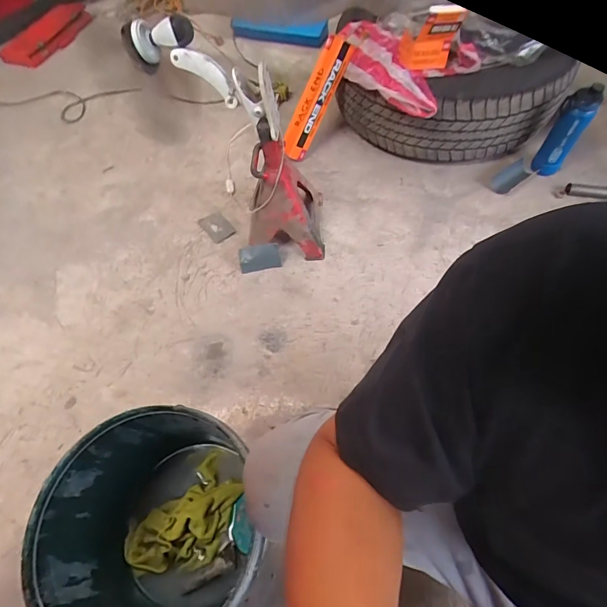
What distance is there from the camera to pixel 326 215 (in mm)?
1143

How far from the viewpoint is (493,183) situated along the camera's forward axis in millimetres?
1121

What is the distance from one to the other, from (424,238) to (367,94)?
1.460 feet

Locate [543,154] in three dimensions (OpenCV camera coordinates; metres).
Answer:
(0.690, -0.430, 1.091)

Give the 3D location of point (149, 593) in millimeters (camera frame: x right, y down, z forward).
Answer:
(-262, 492, 644)

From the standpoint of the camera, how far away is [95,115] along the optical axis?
1.44 m

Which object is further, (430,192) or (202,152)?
(202,152)

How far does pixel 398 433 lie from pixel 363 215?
0.95 metres

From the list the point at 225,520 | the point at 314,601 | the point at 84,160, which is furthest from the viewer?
the point at 84,160

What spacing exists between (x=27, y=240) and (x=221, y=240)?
0.60 meters

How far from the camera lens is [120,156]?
148.7 centimetres

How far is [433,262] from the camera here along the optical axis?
3.416 feet

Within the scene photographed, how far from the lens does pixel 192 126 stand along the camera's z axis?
1278 millimetres

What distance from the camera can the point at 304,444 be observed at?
442 millimetres

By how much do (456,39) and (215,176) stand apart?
79.4 centimetres

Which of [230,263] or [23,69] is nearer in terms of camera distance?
[230,263]

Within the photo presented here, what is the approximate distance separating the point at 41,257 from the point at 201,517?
2.965ft

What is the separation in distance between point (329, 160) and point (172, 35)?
2.104ft

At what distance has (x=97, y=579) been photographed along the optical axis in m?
0.58

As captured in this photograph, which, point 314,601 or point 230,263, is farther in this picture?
point 230,263

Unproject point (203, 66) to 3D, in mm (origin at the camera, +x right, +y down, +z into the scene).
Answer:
(-189, -450, 721)

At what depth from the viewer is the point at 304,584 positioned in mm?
222

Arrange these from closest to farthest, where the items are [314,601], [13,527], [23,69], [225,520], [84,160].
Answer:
[314,601]
[225,520]
[13,527]
[84,160]
[23,69]
